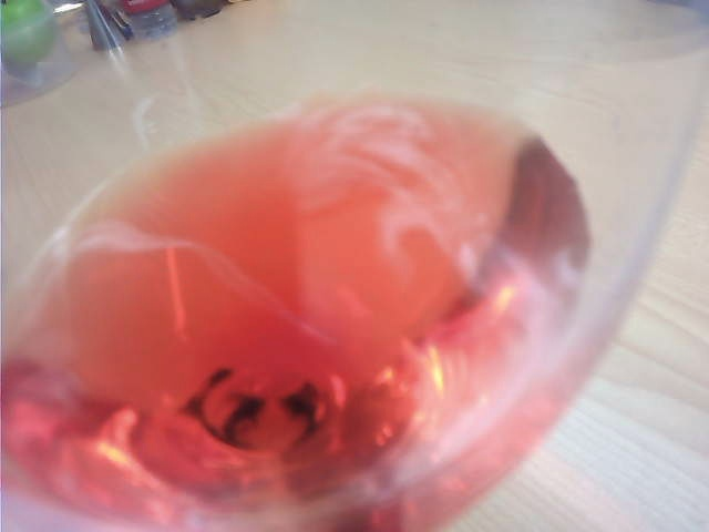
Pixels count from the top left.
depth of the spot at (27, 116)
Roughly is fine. The depth is 0.64 m.
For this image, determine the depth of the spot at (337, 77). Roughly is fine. Close to 0.55 m.
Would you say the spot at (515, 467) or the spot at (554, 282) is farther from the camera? The spot at (554, 282) is further away.
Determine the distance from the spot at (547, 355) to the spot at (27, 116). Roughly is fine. approx 0.69 m
